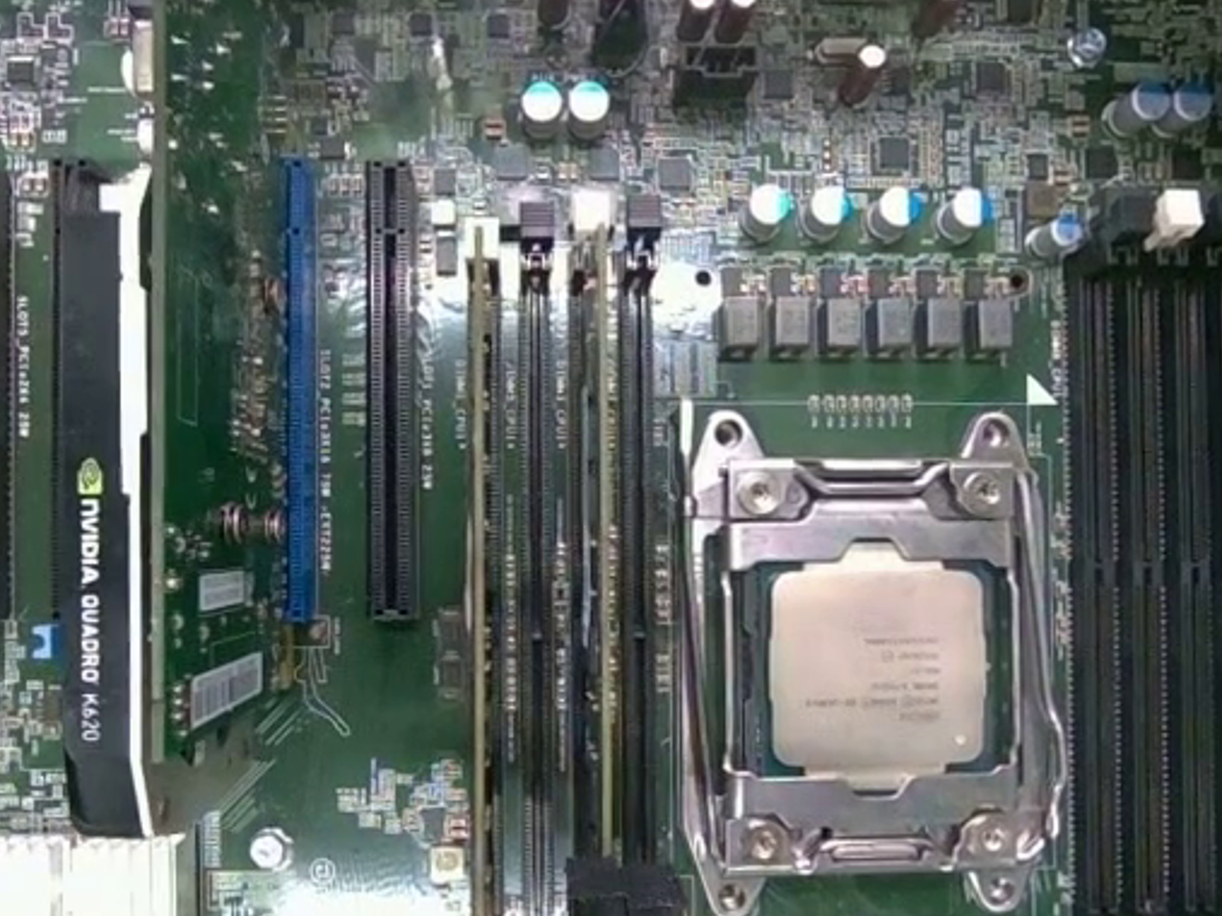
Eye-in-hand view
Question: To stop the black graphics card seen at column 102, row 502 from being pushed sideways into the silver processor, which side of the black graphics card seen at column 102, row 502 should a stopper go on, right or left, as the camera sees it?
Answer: Right

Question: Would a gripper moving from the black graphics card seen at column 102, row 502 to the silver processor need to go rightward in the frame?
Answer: Yes

